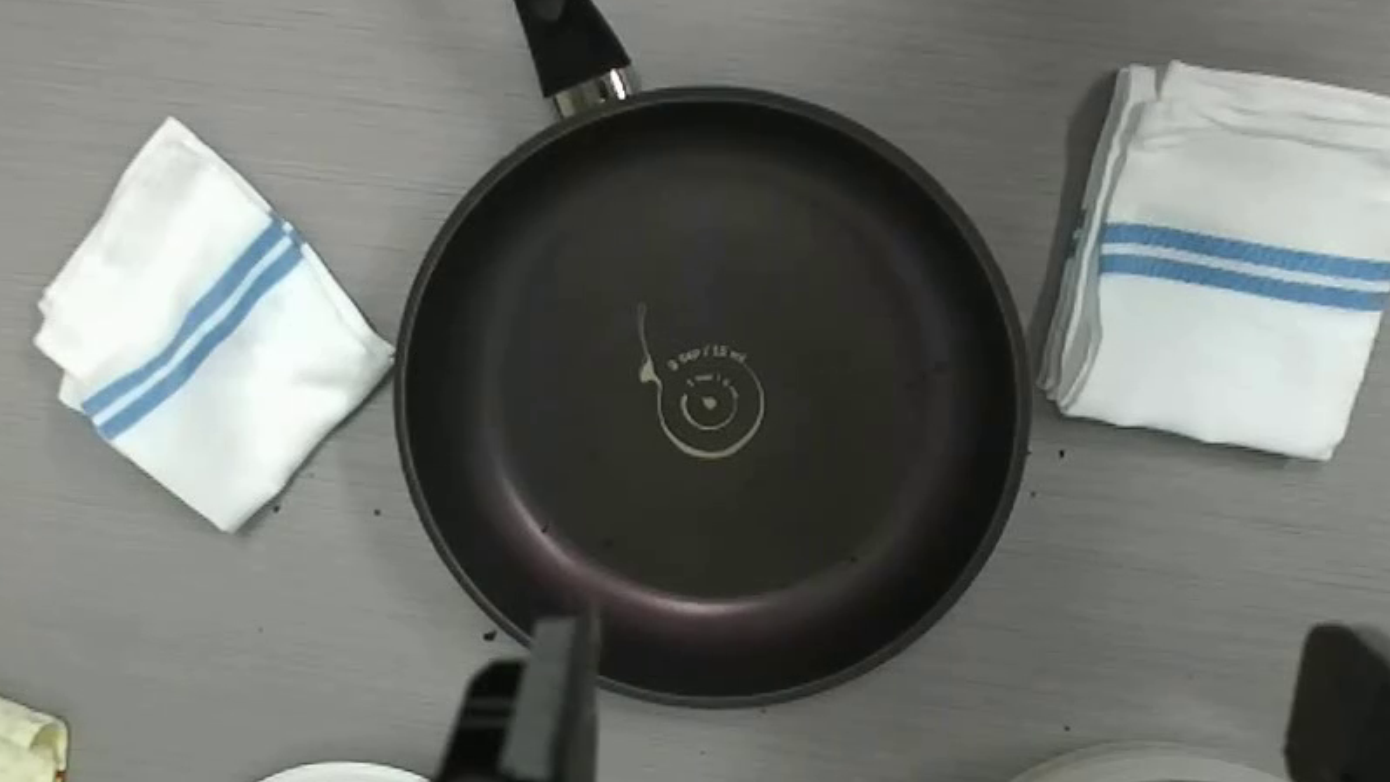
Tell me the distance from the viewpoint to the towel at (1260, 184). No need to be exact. 60 centimetres
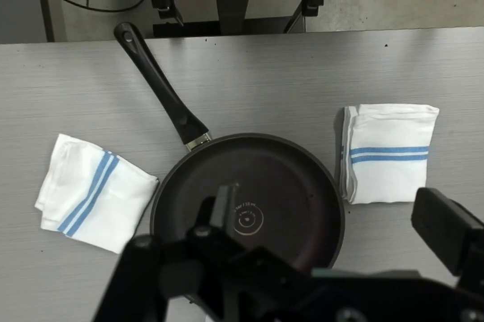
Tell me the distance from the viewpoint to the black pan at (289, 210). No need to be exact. 57 centimetres
